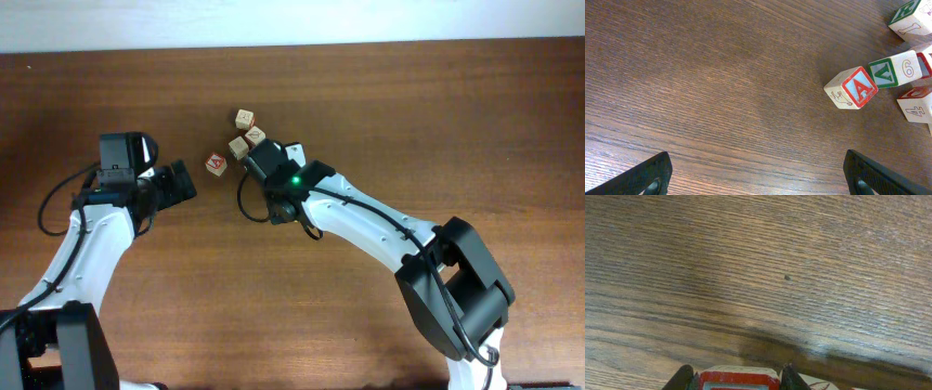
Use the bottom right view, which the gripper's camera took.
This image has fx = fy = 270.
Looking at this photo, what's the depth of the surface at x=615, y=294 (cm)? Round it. Around 13 cm.
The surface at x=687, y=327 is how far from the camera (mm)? Close to 137 mm.
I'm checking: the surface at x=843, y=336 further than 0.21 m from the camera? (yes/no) no
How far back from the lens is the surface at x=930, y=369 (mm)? Somewhere near 161 mm.
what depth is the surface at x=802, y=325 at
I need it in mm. 147 mm, roughly.
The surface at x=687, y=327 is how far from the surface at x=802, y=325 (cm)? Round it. approx 6 cm
